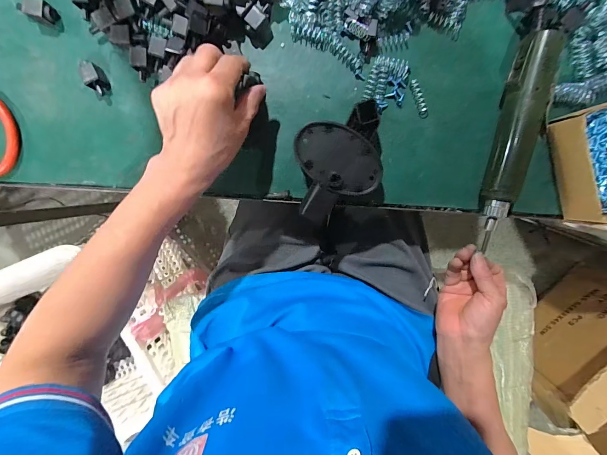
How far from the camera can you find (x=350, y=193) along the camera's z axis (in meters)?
0.347

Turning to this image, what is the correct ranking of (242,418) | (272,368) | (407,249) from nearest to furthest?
(242,418)
(272,368)
(407,249)

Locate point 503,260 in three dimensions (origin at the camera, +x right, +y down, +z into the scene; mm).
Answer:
(685, 113, 1015)

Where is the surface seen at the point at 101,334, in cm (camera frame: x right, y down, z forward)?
(-17.7, 9.4, 28.2)

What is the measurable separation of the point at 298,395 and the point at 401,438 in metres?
0.081

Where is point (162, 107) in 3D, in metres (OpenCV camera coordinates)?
(-0.124, -0.106, 0.285)

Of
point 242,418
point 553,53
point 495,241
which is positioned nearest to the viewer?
point 242,418

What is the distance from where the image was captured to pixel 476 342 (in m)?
0.337

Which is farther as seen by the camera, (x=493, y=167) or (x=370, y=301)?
(x=370, y=301)

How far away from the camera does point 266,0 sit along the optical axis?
34.6 cm

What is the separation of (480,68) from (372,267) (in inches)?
11.06

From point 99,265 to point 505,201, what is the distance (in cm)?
42.1

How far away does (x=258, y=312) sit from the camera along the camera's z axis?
0.378 meters

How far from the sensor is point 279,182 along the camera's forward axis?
37.7 centimetres

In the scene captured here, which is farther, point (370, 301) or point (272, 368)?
point (370, 301)

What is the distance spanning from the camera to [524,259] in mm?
1049

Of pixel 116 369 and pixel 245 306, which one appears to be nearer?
pixel 245 306

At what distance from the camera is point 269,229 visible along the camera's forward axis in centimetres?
44.0

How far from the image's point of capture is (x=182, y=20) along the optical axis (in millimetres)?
338

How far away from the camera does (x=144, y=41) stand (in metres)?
0.347

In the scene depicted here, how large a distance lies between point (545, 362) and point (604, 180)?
0.898 meters

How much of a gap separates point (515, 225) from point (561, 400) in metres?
0.532

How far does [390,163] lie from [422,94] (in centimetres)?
8.4
